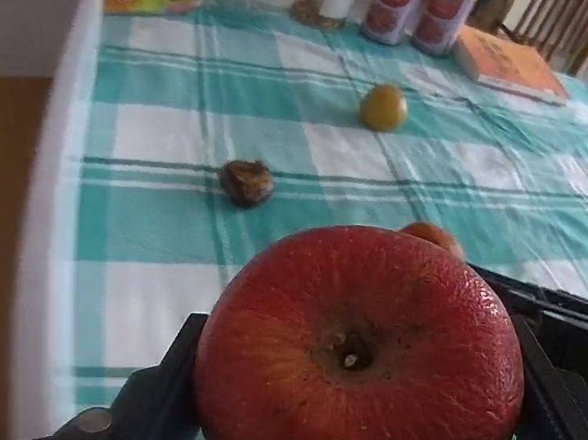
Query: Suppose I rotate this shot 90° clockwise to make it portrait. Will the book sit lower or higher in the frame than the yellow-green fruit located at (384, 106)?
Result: Lower
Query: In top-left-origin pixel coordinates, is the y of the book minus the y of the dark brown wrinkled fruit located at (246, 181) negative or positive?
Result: Negative
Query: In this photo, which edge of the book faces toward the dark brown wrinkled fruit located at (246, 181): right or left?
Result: Left
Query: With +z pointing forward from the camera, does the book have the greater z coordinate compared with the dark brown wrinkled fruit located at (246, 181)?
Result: Yes
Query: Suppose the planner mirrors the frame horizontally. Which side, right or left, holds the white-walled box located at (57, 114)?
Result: Right
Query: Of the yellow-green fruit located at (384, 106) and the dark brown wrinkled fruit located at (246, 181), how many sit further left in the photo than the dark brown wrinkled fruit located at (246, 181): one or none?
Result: None
